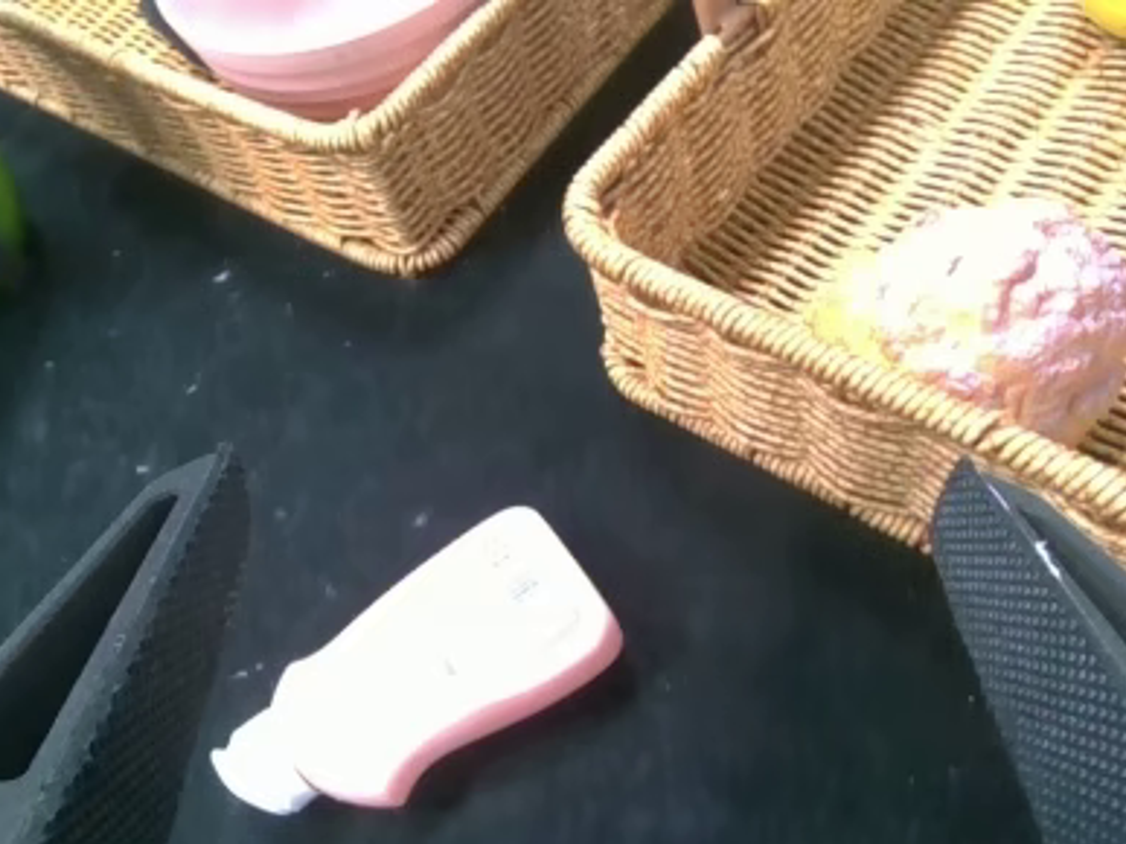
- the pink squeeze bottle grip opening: 47 mm.
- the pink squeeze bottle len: 111 mm.
